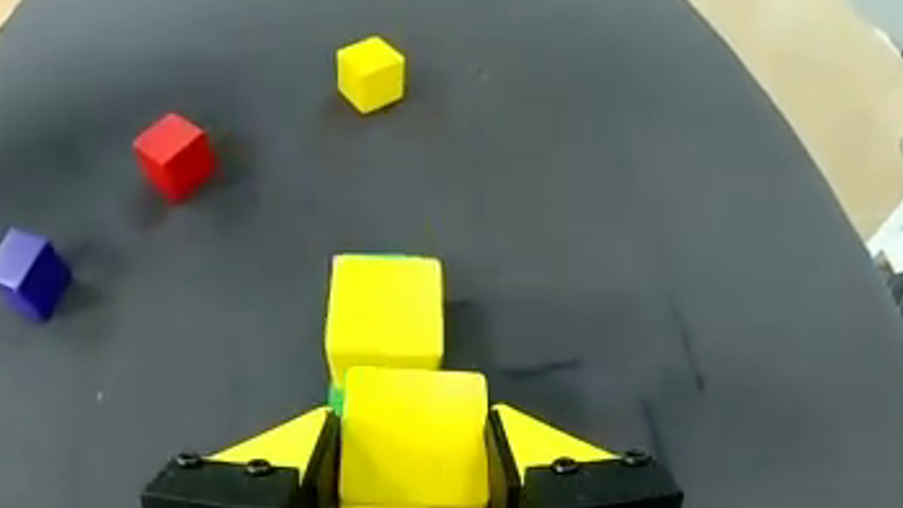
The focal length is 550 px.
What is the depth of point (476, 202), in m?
0.284
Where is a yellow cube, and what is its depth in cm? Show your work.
Pixel: (367, 65)
Opposite edges: (338, 77), (402, 72)
Size in the image = sqrt((402 - 338)^2 + (77 - 72)^2) = 64 px
Physical size ≈ 3.9 cm
Distance from the camera = focal length * physical size / size in the image = 550 * 3.9 / 64 = 33.5 cm
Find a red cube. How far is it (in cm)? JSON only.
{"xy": [171, 150], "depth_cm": 25.5}
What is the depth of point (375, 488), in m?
0.093
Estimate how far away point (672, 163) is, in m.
0.313
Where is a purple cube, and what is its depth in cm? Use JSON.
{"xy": [29, 272], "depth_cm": 20.4}
